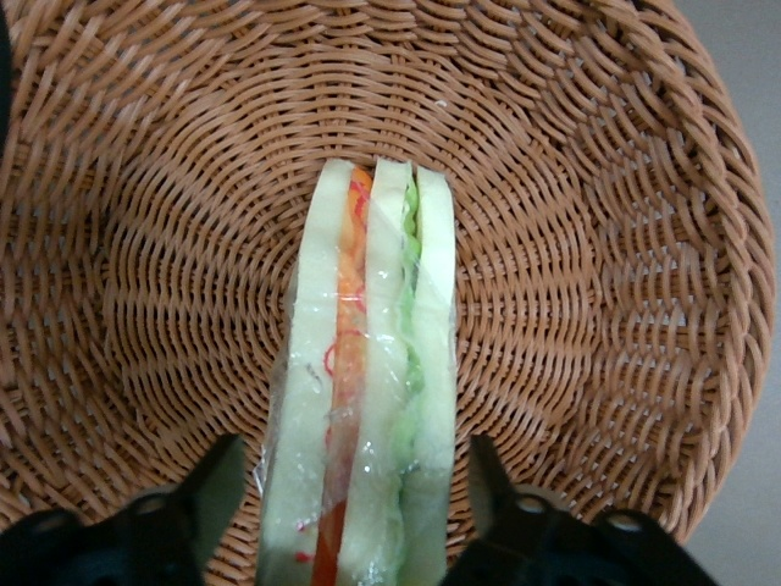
Which way do you shift the gripper sideways to widen the gap between it and the woven basket @ 586,244? left
is the sandwich @ 366,403 down or up from the woven basket @ 586,244 in the photo? one word answer down
hey, quick one: if someone slid the sandwich @ 366,403 over to the woven basket @ 586,244, would it be getting closer to the camera or farther from it? farther
Taking the sandwich @ 366,403 as the reference point, is the woven basket @ 586,244 to the right or to the left in the picture? right
